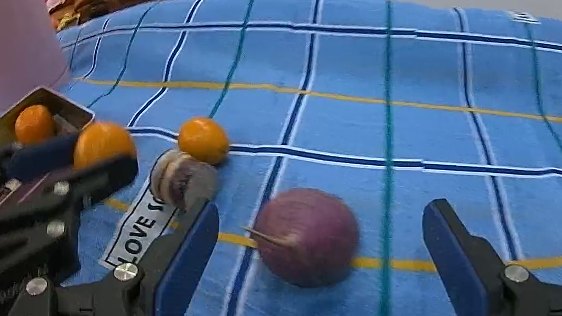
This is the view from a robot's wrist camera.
how far between the layered round snack at [183, 179] and the purple round fruit at [307, 245]
Answer:
3.6 inches
Between the purple round fruit and the tin, what's closest to the camera?
Answer:
the purple round fruit
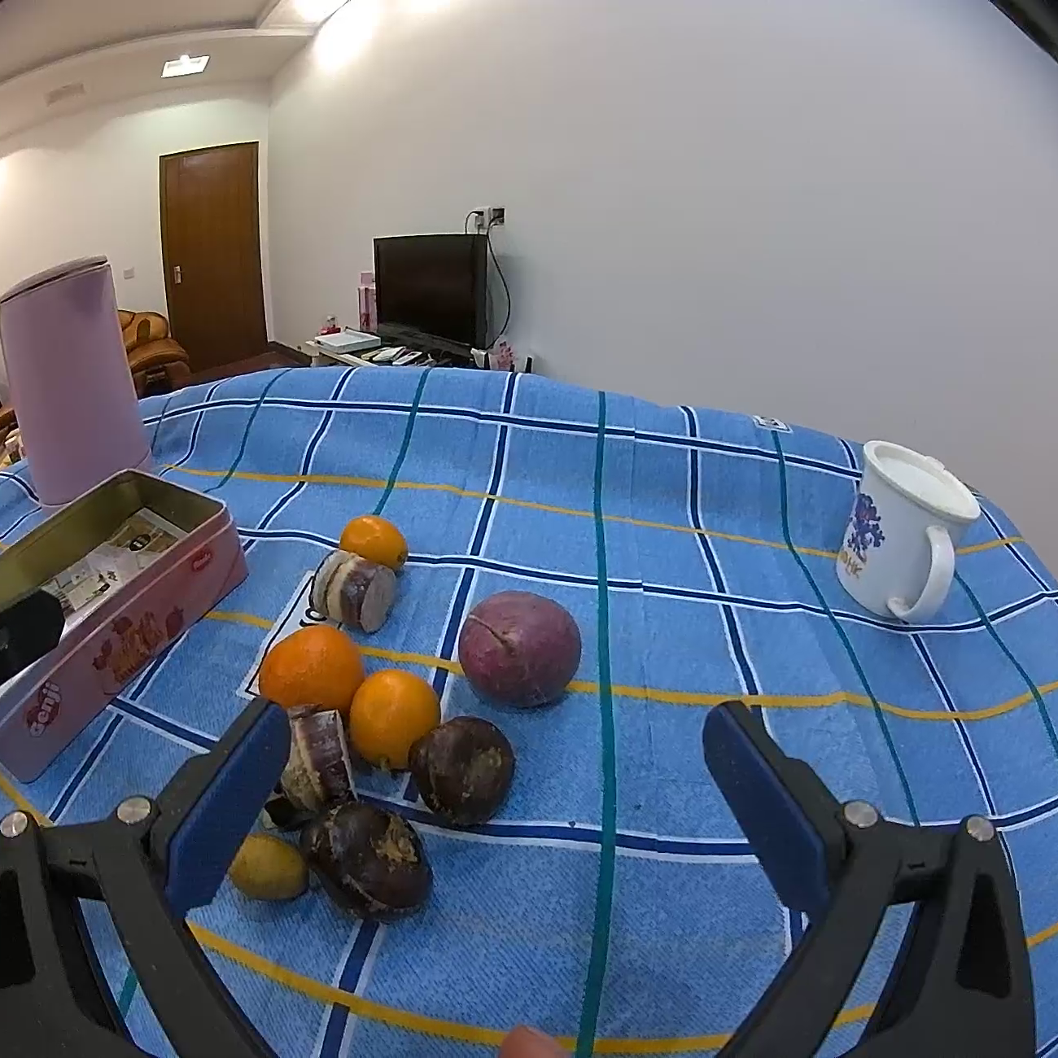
how far between the small yellow fruit at [268, 867] and the open pink tin at [107, 603]
Answer:
6.0 inches
Between the small yellow fruit at [268, 867] and the round purple fruit at [520, 649], what's closest to the camera?
Answer:
the small yellow fruit
